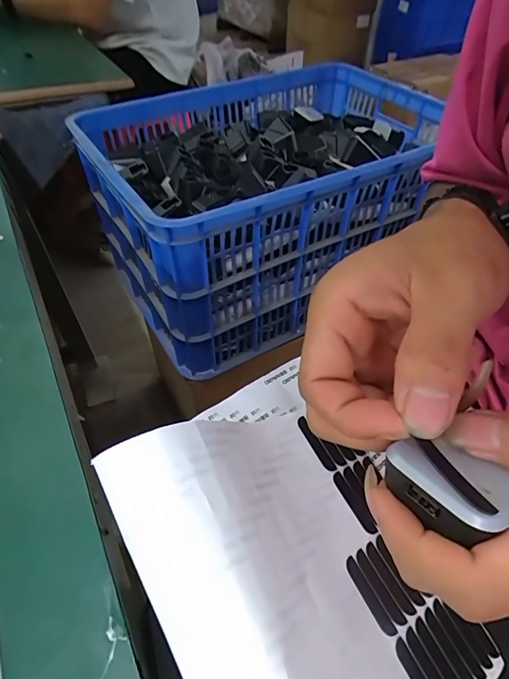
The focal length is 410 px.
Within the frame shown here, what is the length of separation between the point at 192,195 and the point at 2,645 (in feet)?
1.69

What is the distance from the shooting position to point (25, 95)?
2.231 ft

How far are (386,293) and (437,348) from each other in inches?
1.24

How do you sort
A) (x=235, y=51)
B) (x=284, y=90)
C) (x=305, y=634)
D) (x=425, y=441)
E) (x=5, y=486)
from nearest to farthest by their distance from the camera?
1. (x=425, y=441)
2. (x=305, y=634)
3. (x=5, y=486)
4. (x=284, y=90)
5. (x=235, y=51)

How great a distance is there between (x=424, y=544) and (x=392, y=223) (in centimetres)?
63.2

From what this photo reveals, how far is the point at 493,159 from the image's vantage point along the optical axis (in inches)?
10.79

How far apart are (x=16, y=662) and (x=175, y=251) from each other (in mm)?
394

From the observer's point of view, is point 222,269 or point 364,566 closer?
point 364,566

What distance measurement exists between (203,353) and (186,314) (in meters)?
0.12

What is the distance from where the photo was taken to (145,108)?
755 millimetres

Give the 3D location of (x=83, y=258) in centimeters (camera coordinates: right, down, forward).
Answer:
(-61.7, -29.2, 146.4)

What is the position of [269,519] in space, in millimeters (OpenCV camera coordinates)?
(7, 85, 192)

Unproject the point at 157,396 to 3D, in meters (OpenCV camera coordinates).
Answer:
(-0.272, 0.159, 1.133)

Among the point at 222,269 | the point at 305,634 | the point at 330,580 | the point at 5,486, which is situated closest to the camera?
the point at 305,634

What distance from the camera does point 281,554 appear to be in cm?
18.4

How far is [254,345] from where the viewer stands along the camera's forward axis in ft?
2.29

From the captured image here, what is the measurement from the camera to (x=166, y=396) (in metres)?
1.14

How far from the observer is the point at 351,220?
2.058ft

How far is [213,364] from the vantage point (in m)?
0.68

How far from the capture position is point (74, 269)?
4.809ft

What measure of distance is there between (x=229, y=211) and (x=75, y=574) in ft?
1.26

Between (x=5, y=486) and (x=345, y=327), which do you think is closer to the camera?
(x=345, y=327)

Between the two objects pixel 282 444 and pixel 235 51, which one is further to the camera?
pixel 235 51
